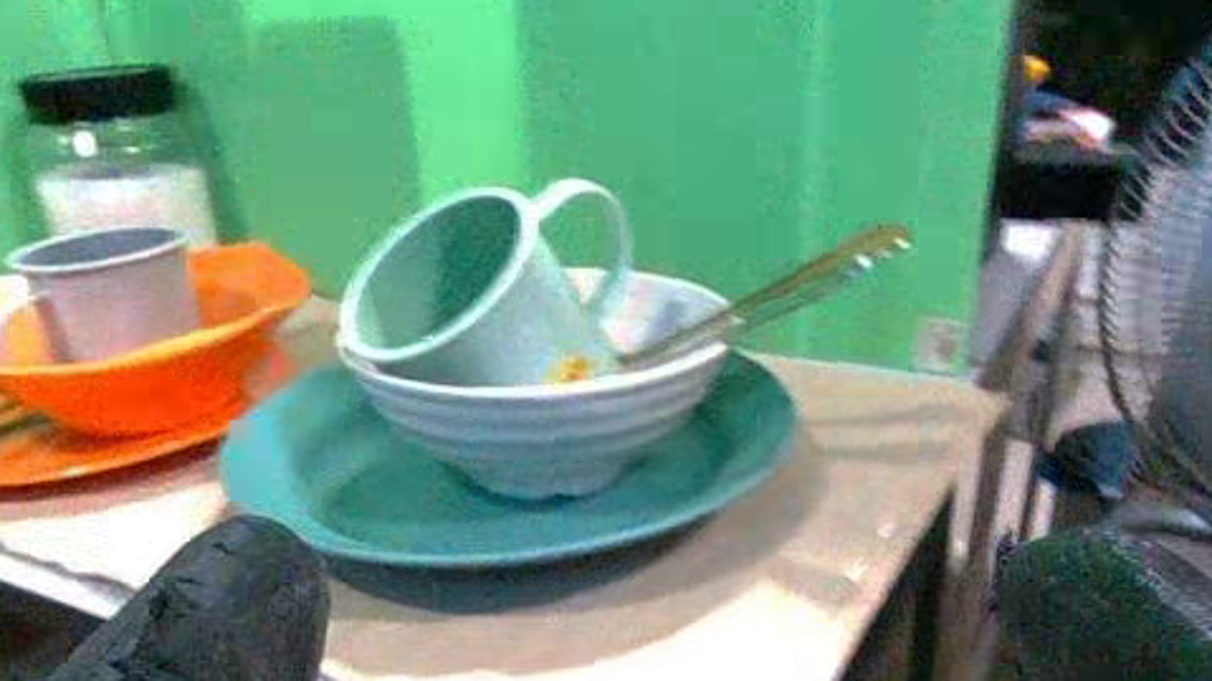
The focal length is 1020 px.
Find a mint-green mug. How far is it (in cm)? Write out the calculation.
Position in the image: (469, 262)
Edge pixels: (352, 281), (626, 281)
Span in pixels = 626 - 352 = 274 px
Physical span ~ 10.3 cm
Depth = focal length * physical span / span in pixels = 1020 * 10.3 / 274 = 38.3 cm
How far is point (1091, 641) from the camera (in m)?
0.083
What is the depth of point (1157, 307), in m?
0.698
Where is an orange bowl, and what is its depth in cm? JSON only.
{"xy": [180, 381], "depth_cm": 43.7}
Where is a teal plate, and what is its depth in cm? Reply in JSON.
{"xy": [309, 462], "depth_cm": 41.1}
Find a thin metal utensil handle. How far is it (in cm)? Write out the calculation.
Position in the image: (884, 241)
Edge pixels: (651, 363), (906, 230)
Span in pixels = sqrt((906 - 651)**2 + (363 - 230)**2) = 288 px
Physical span ~ 10.0 cm
Depth = focal length * physical span / span in pixels = 1020 * 10.0 / 288 = 35.4 cm
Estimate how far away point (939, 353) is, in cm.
48.5
